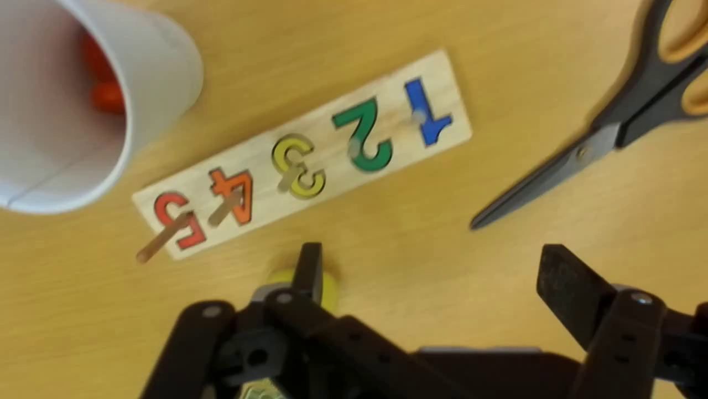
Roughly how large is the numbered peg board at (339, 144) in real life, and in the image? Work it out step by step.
Actual size ≈ 21.8 cm
Edges: (149, 227), (460, 92)
Size in pixels = √((460 − 149)² + (227 − 92)²) = 339 px
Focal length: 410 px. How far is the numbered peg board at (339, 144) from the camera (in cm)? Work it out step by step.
Distance = focal length × actual size / size in pixels = 410 × 21.8 / 339 = 26.4 cm
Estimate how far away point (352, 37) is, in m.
0.233
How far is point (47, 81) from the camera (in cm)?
20.6
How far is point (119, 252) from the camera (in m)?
0.296
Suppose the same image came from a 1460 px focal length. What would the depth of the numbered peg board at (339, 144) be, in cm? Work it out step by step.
Distance = focal length × actual size / size in pixels = 1460 × 21.8 / 339 = 93.9 cm
